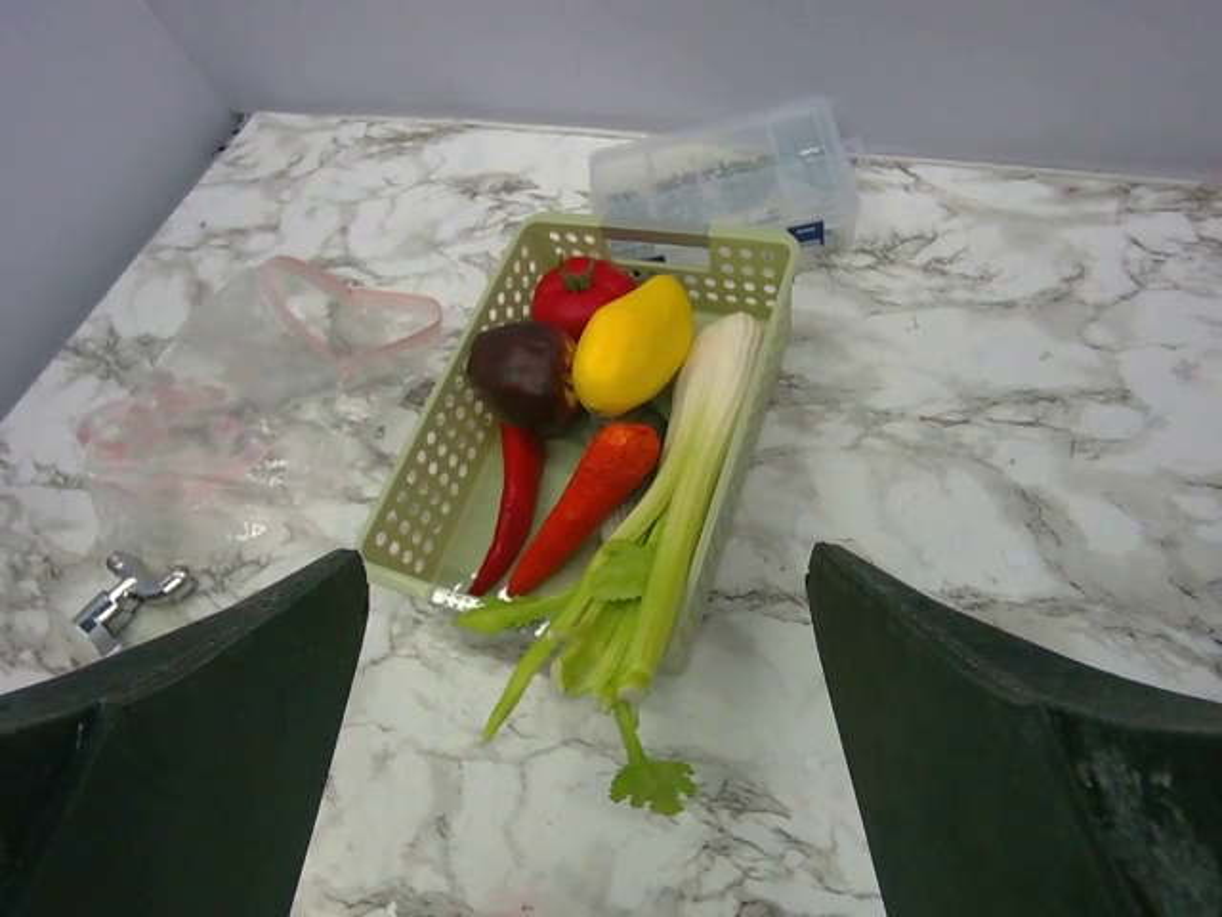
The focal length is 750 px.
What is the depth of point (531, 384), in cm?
47.6
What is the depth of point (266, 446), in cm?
62.9
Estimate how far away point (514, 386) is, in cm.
47.9
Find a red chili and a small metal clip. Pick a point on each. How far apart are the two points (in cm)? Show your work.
Red chili: pixel (621, 457), depth ≈ 44.7 cm
Small metal clip: pixel (107, 612), depth ≈ 56.0 cm
Difference in the image plane ≈ 40.4 cm
Depth difference = 56.0 - 44.7 = 11.3 cm
Total distance = √(difference in the image plane² + depth difference²) = √(40.4² + 11.3²) = 42.0 cm
